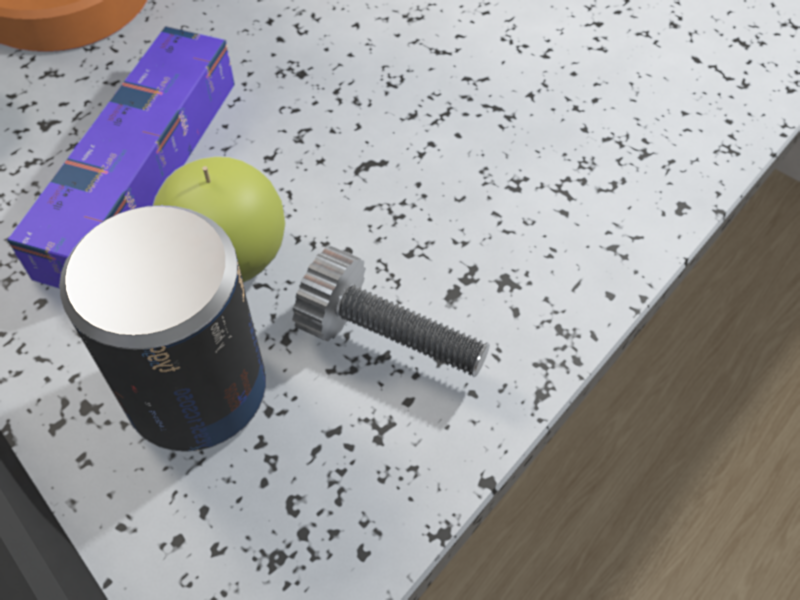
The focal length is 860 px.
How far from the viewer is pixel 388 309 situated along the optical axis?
17.43 inches

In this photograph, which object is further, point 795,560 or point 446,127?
point 795,560

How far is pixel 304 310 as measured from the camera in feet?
1.438

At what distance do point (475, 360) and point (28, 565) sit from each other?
225mm

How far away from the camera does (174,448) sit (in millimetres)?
424

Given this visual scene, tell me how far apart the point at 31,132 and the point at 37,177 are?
41 mm

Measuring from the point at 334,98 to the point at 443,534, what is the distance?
0.304m

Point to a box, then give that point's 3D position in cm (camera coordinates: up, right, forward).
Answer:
(128, 148), at (8.7, -15.7, 49.4)

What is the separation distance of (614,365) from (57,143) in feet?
3.200

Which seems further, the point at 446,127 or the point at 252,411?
the point at 446,127

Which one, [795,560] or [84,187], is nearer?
[84,187]

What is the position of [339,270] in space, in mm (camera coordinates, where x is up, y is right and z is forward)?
(15, -31, 438)

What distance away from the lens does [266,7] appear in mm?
626

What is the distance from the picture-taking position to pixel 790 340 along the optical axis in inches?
53.33

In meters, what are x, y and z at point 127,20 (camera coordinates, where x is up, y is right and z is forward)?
(0.198, -0.193, 0.607)

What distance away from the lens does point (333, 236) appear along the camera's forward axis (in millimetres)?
509

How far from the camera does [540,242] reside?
50.7 centimetres

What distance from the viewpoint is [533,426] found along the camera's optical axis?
441 mm

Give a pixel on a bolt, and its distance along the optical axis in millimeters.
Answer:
(345, 299), 445 millimeters
